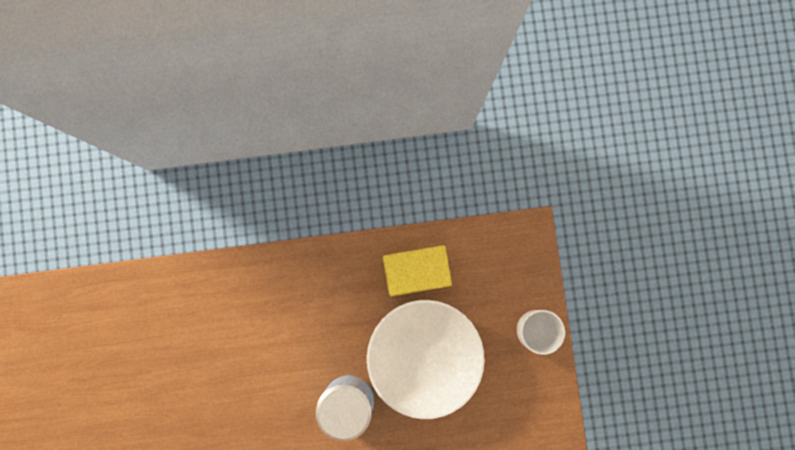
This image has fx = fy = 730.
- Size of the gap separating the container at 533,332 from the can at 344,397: 23 cm
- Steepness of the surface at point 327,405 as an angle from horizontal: 0°
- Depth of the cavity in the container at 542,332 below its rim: 4 cm
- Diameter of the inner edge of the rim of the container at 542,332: 6 cm
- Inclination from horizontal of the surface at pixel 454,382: 35°
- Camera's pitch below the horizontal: 85°
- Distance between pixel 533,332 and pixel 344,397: 30 cm
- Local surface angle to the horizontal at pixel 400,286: 0°
